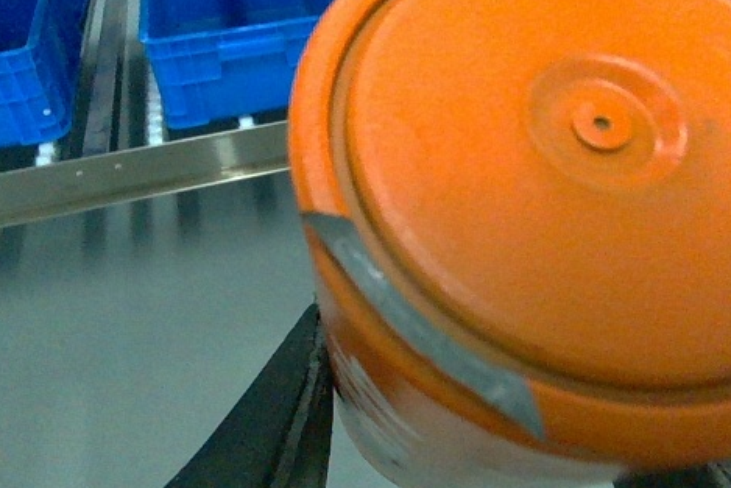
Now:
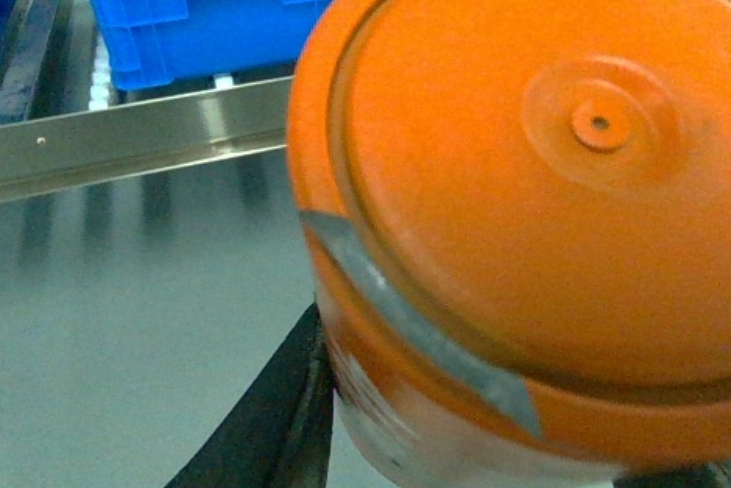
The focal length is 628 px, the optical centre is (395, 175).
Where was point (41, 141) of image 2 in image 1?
[118, 167]
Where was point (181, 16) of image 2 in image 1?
[216, 77]
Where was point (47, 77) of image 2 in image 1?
[115, 116]
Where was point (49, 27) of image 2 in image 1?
[113, 77]
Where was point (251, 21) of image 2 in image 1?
[267, 78]
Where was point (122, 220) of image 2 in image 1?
[161, 223]
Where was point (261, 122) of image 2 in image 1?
[274, 150]
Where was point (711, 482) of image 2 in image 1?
on the gripper
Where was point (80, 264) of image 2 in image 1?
[130, 257]
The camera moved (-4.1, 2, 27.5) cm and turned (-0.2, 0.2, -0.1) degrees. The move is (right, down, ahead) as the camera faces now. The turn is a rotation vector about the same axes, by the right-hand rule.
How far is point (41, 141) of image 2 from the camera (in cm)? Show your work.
Same point in image 1: (118, 167)
Lens distortion: small
With the camera's turn undone = (118, 167) rotated by (0.2, -0.2, 0.1) degrees = (115, 164)
Parallax in x = 115 - 41 = 74 px
Pixels from centre = 115 - 395 = -280 px
Depth = (focal length * move right - pixels from centre * move ahead) / parallax = (628 * (-4.1) - (-280) * 27.5) / 74 = (-2574.8 - (-7700)) / 74 = 5125.2 / 74 = 69.3 cm
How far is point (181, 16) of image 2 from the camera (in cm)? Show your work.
Same point in image 1: (216, 77)
Lens distortion: small
With the camera's turn undone = (216, 77) rotated by (0.2, -0.2, 0.1) degrees = (214, 74)
Parallax in y = 74 - 16 = 58 px
Pixels from centre = 74 - 175 = -101 px
Depth = (focal length * move down - pixels from centre * move ahead) / parallax = (628 * 2 - (-101) * 27.5) / 58 = (1256 - (-2777.5)) / 58 = 4033.5 / 58 = 69.5 cm
